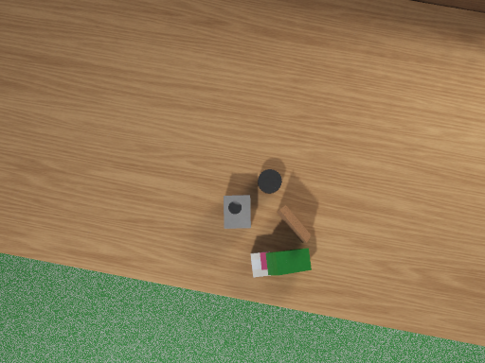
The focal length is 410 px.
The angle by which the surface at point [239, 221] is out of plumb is 90°.
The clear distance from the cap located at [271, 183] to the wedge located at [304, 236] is 3.6 centimeters.
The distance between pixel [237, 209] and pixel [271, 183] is 9.5 centimeters.
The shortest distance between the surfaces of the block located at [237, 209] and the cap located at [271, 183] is 2.9 centimeters.
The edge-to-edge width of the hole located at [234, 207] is 2.9 centimeters.
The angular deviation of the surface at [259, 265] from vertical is 90°.
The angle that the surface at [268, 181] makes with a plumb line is 90°.
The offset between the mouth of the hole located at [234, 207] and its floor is 1.8 centimeters.
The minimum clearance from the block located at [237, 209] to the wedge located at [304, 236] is 6.0 centimeters.
